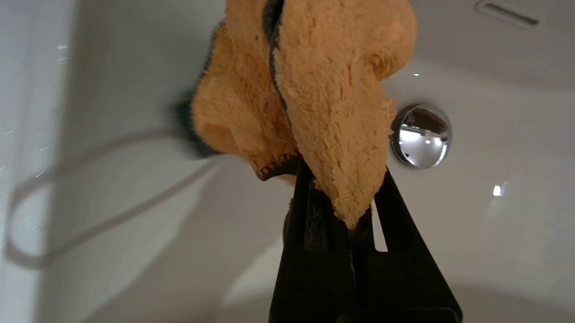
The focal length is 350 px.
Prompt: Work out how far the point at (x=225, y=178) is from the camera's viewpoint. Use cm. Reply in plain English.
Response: The point at (x=225, y=178) lies at roughly 27.8 cm from the camera.

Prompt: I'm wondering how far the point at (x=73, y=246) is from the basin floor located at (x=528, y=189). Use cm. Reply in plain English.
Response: A straight line from the basin floor located at (x=528, y=189) to the point at (x=73, y=246) would be 44.8 cm long.

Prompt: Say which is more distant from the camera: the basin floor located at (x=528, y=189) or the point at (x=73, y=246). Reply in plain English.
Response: Of the basin floor located at (x=528, y=189) and the point at (x=73, y=246), the more distant from the viewpoint is the basin floor located at (x=528, y=189).

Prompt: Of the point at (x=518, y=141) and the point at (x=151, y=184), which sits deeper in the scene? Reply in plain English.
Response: For the point at (x=518, y=141) versus the point at (x=151, y=184), the deeper object is the point at (x=518, y=141).

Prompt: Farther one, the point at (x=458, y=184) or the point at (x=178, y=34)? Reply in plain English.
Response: Between the point at (x=458, y=184) and the point at (x=178, y=34), the one lying at greater depth is the point at (x=458, y=184).

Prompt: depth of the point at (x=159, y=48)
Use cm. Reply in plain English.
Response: The point at (x=159, y=48) appears at a camera distance of 25.0 cm.

